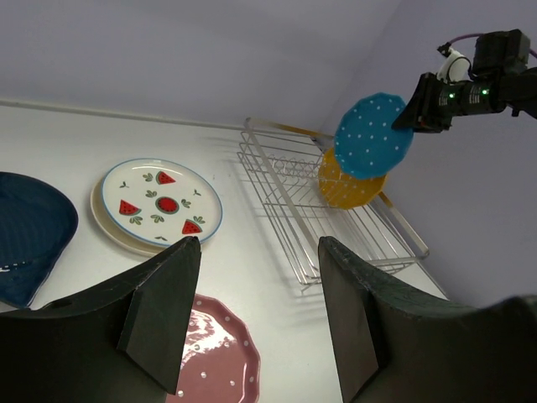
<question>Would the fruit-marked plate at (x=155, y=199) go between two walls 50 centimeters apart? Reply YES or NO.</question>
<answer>YES.</answer>
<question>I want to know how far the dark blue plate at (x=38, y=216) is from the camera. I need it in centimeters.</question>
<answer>43.6</answer>
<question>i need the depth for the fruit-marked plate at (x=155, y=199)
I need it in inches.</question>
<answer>22.2</answer>
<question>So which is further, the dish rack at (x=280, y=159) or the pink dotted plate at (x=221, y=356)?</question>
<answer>dish rack</answer>
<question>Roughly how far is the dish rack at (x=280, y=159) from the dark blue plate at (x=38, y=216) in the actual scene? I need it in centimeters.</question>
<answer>59.4</answer>
